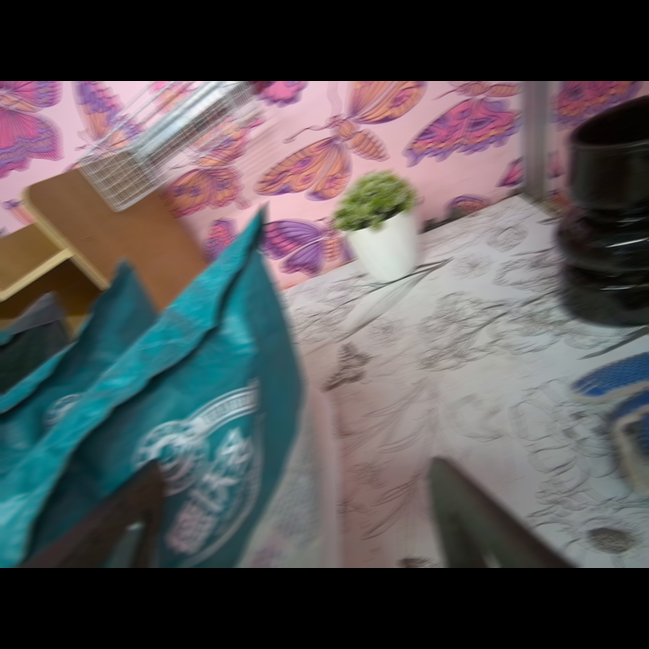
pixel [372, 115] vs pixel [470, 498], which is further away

I think pixel [372, 115].

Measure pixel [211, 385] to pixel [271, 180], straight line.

563 mm

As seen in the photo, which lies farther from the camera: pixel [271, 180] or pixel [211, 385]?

Pixel [271, 180].

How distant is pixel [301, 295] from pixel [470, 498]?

About 581 mm apart.

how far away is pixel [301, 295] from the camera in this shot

It's roughly 641 mm from the lens.

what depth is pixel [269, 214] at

Around 613 mm.

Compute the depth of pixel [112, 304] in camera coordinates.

It's 191 mm away.

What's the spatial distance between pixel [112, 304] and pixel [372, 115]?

About 535 mm apart.

